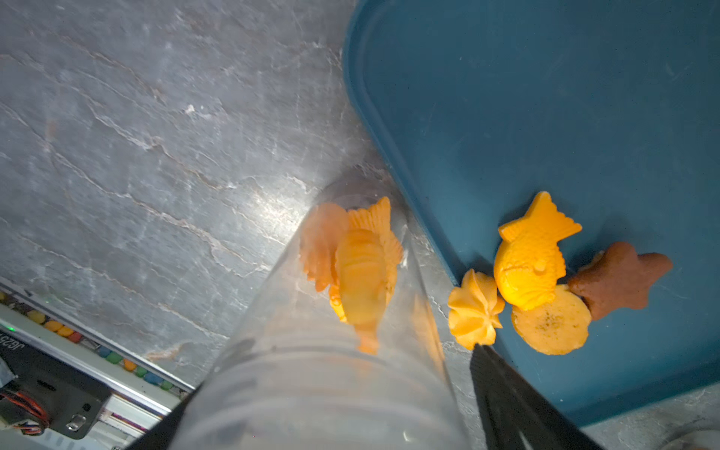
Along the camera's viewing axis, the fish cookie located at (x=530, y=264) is 141 mm out.
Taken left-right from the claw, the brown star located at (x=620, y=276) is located 143 mm to the right.
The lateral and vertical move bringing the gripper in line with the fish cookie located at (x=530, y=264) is 93 mm to the right and 4 mm up.
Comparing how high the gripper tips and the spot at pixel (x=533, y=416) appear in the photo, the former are higher.
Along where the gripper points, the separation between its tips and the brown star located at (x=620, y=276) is 51 mm.
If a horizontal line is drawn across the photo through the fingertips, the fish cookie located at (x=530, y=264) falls above it.
